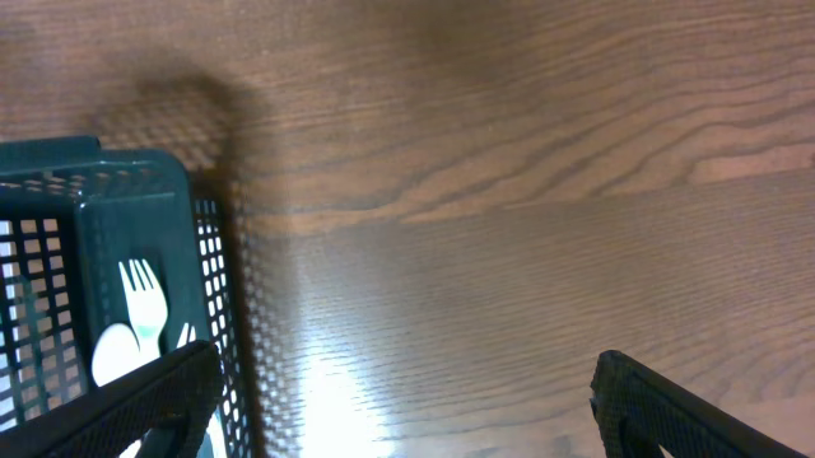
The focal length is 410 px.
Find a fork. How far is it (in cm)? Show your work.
Pixel: (143, 291)
Endpoints: (129, 313), (165, 306)
Size in the image = √((165 − 129)² + (313 − 306)²) = 37 px
Physical size ≈ 2.5 cm
Depth = focal length × physical size ÷ size in the image = 410 × 2.5 ÷ 37 = 27.7 cm
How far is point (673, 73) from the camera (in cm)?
30.9
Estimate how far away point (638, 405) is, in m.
0.076
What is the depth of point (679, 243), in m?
0.315
